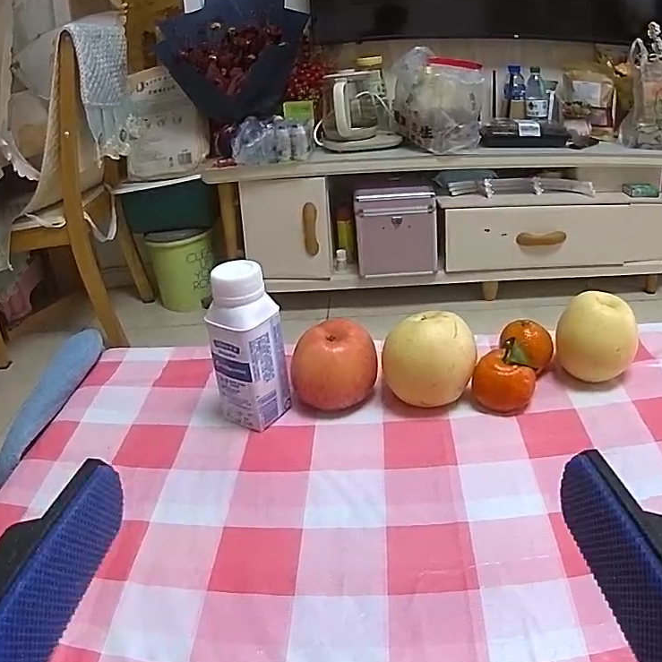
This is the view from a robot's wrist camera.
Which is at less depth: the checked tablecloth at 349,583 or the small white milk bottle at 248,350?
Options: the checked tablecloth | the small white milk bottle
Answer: the checked tablecloth
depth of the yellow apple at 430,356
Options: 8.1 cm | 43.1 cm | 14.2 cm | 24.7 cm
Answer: 43.1 cm
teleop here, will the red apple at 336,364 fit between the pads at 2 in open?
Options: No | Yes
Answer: No
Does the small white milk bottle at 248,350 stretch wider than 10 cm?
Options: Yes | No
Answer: No
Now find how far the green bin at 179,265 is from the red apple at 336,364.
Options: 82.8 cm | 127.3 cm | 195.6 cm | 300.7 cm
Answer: 127.3 cm
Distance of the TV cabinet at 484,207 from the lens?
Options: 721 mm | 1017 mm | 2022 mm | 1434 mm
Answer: 1434 mm
